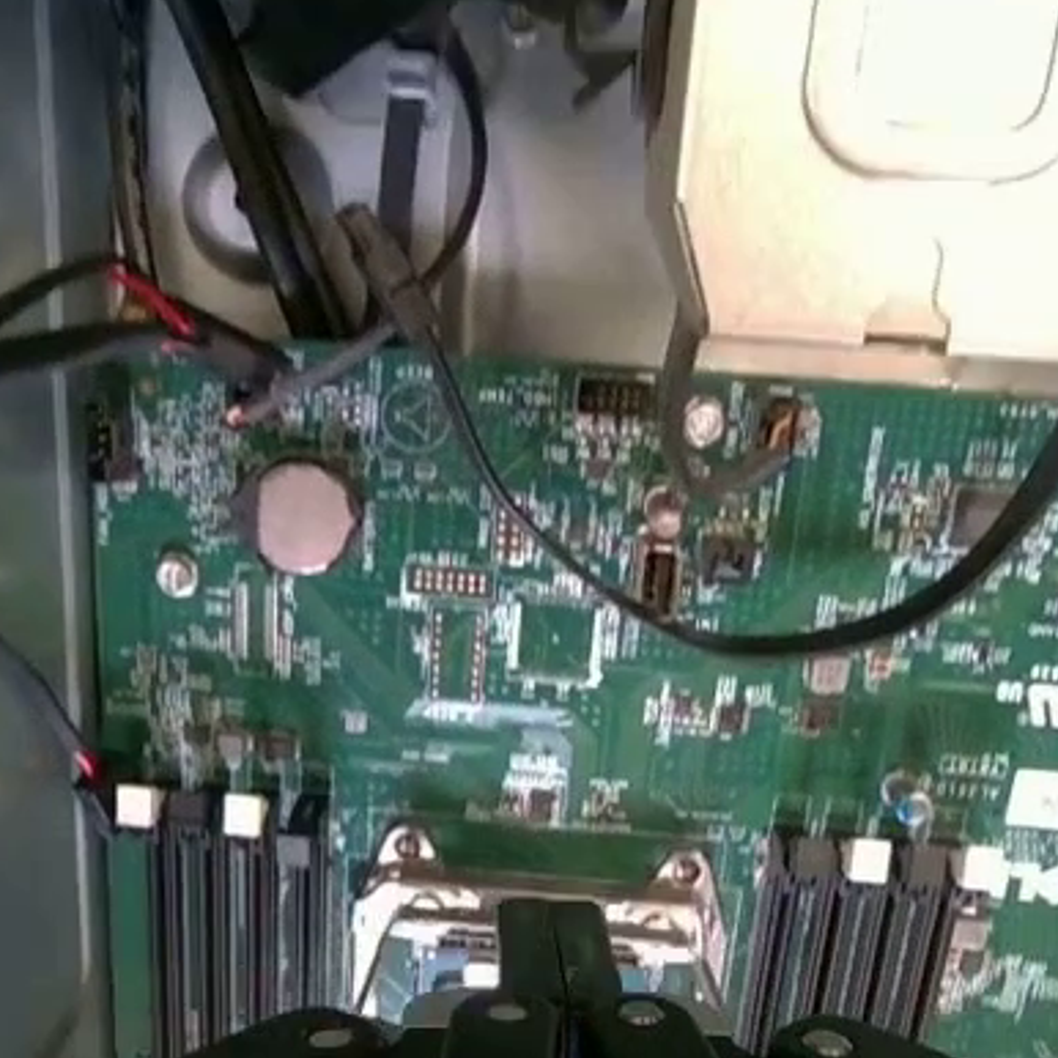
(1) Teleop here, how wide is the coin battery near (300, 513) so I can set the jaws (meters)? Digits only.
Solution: 0.022
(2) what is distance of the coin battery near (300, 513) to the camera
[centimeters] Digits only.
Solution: 19.6
